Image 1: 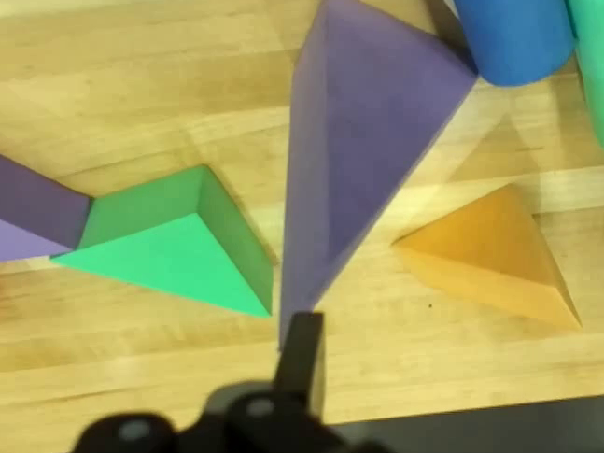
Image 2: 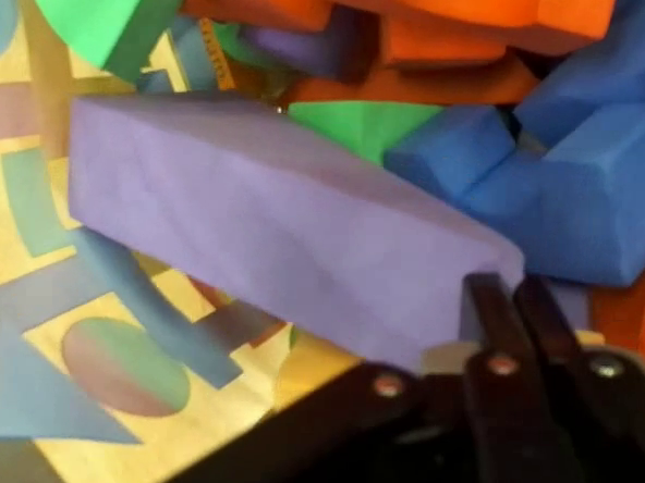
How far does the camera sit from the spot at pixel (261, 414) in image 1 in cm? 11.1 cm
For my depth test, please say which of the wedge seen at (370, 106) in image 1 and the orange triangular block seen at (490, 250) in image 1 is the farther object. the orange triangular block
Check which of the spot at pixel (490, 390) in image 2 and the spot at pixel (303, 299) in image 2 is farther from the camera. the spot at pixel (303, 299) in image 2
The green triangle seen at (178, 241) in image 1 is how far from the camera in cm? 30.6 cm
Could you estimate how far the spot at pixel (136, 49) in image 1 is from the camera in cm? 28.9 cm
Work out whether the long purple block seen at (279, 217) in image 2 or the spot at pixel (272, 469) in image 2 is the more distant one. the long purple block seen at (279, 217) in image 2
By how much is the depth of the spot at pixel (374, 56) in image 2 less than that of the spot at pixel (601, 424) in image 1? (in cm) 194.5 cm
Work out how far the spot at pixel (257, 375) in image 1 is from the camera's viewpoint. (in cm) 43.1 cm
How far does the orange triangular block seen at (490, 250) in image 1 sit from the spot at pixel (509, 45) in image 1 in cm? 10.0 cm
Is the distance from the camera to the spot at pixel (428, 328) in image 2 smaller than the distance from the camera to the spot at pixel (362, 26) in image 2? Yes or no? yes
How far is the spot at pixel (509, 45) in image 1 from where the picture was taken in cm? 24.4 cm
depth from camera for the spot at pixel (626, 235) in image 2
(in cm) 16.5 cm
